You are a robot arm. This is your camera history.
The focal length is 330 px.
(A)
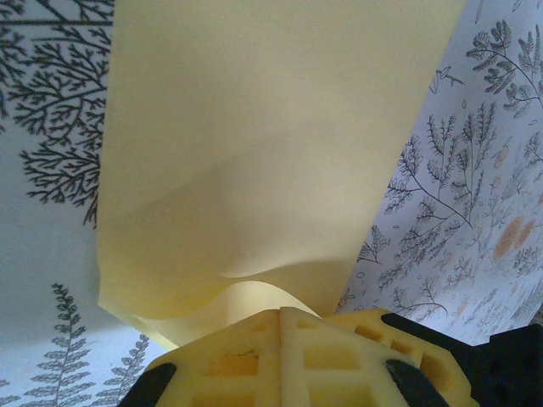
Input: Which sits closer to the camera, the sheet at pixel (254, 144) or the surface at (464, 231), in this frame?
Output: the sheet at pixel (254, 144)
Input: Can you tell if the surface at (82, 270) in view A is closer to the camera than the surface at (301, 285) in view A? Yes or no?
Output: yes
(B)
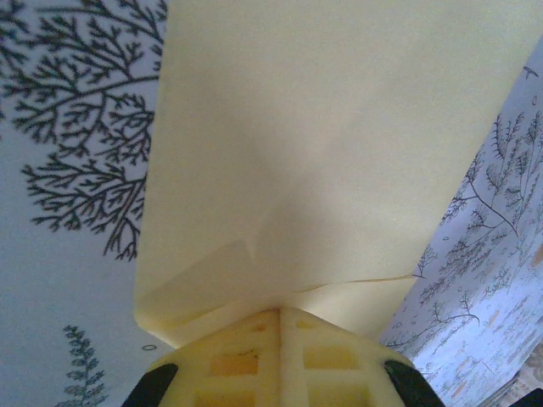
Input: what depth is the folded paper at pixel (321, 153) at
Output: 74 mm
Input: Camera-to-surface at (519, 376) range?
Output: 569 mm
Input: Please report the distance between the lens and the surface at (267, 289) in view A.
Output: 117 mm
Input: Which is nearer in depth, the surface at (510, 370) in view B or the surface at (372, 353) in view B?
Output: the surface at (372, 353) in view B
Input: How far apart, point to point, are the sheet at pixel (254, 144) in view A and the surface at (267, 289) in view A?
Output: 54 mm
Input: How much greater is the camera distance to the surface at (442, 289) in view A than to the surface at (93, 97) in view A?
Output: 159 mm
